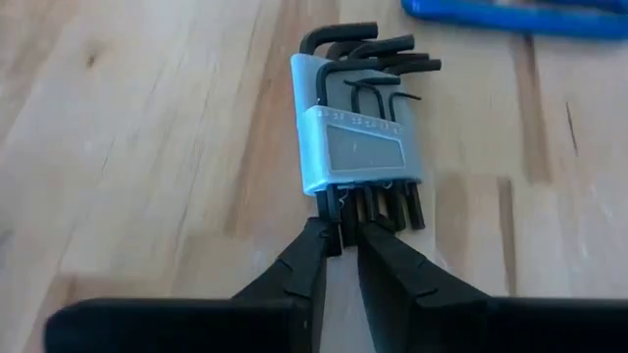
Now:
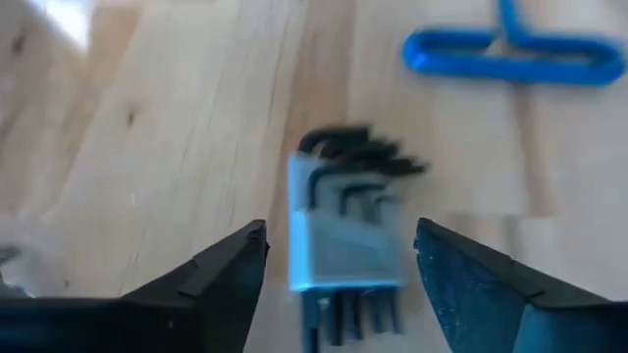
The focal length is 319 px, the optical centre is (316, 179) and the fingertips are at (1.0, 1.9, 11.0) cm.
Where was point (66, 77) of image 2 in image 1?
[19, 15]
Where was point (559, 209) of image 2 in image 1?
[559, 173]
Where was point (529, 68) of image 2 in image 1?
[536, 18]
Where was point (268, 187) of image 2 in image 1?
[239, 141]
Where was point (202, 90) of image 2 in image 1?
[174, 31]
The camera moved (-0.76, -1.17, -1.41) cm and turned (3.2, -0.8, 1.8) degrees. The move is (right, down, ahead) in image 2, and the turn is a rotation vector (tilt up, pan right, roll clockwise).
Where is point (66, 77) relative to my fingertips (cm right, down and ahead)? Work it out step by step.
Match in image 1: (19, 15)
Lens distortion: small
Corrected for the turn = (19, 15) rotated by (-3.2, 0.8, -1.8) degrees = (30, 48)
Parallax in x = 30 − 66 = -36 px
Pixels from centre = 30 − 316 = -286 px
Depth = (focal length × move right − pixels from centre × move ahead) / parallax = (319 × (-0.76) − (-286) × (-1.41)) / (-36) = (-242.44 − 403.26) / (-36) = -645.7 / (-36) = 17.9 cm
Right of the camera ≈ -14.2 cm
Down from the camera ≈ -5.8 cm
From the fingertips = (right, down, depth) − fingertips = (-14.2, -5.8, 17.9) − (1.0, 1.9, 11.0) = (-15.2, -7.7, 6.9) cm
Would the fingertips close on that exact spot? no
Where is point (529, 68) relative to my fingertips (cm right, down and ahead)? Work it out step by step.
Match in image 1: (536, 18)
Lens distortion: small
Corrected for the turn = (536, 18) rotated by (-3.2, 0.8, -1.8) degrees = (532, 32)
Parallax in y = 32 − 68 = -36 px
Pixels from centre = 32 − 179 = -147 px
Depth = (focal length × move down − pixels from centre × move ahead) / parallax = (319 × (-1.17) − (-147) × (-1.41)) / (-36) = (-373.23 − 207.27) / (-36) = -580.5 / (-36) = 16.1 cm
Right of the camera ≈ 10.9 cm
Down from the camera ≈ -5.7 cm
From the fingertips = (right, down, depth) − fingertips = (10.9, -5.7, 16.1) − (1.0, 1.9, 11.0) = (9.9, -7.6, 5.1) cm
Would the fingertips close on that exact spot? no
